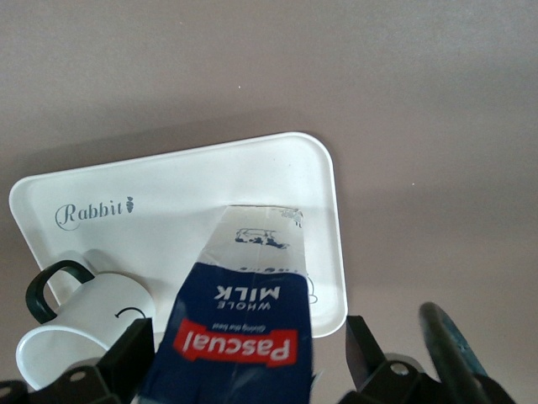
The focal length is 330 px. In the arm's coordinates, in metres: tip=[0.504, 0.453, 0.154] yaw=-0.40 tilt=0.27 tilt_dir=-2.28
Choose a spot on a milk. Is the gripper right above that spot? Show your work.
Milk: pixel (239, 329)
Where the gripper would land: (268, 225)
Gap right in the image ≈ -0.002 m
Gap up in the image ≈ 0.008 m (as if seen from straight overhead; perspective puts the point's pixel below the landing spot)
Image right, in the arm's axes = (cos(yaw), sin(yaw)) = (cos(-0.40), sin(-0.40)) = (0.921, -0.389)
Image up, in the arm's axes = (-sin(yaw), cos(yaw)) = (0.389, 0.921)
Move = gap right × image right + gap up × image up = -0.002 × (0.921, -0.389) + 0.008 × (0.389, 0.921) = (0.001, 0.008) m
Goal = tip + move = (0.504, 0.453) + (0.001, 0.008) = (0.505, 0.461) m
Length of the move = √(0.001² + 0.008²) = 0.008 m
Lined up (within 0.02 m)? 0.008 < 0.02, so yes
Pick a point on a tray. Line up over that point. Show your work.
Tray: pixel (169, 186)
Where the gripper would land: (268, 225)
Gap right in the image ≈ -0.095 m
Gap up in the image ≈ 0.021 m
Image right, in the arm's axes = (cos(yaw), sin(yaw)) = (cos(-0.40), sin(-0.40)) = (0.921, -0.389)
Image up, in the arm's axes = (-sin(yaw), cos(yaw)) = (0.389, 0.921)
Move = gap right × image right + gap up × image up = -0.095 × (0.921, -0.389) + 0.021 × (0.389, 0.921) = (-0.079, 0.056) m
Goal = tip + move = (0.504, 0.453) + (-0.079, 0.056) = (0.425, 0.509) m
Length of the move = √((-0.079)² + 0.056²) = 0.097 m
Already lined up (within 0.02 m)? 0.097 ≥ 0.02, so no
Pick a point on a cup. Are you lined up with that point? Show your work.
Cup: pixel (93, 316)
Where the gripper would land: (268, 225)
Gap right in the image ≈ -0.148 m
Gap up in the image ≈ -0.074 m
Image right, in the arm's axes = (cos(yaw), sin(yaw)) = (cos(-0.40), sin(-0.40)) = (0.921, -0.389)
Image up, in the arm's axes = (-sin(yaw), cos(yaw)) = (0.389, 0.921)
Move = gap right × image right + gap up × image up = -0.148 × (0.921, -0.389) + (-0.074) × (0.389, 0.921) = (-0.165, -0.011) m
Goal = tip + move = (0.504, 0.453) + (-0.165, -0.011) = (0.339, 0.442) m
Length of the move = √((-0.165)² + (-0.011)²) = 0.165 m
Lined up (within 0.02 m)? 0.165 ≥ 0.02, so no
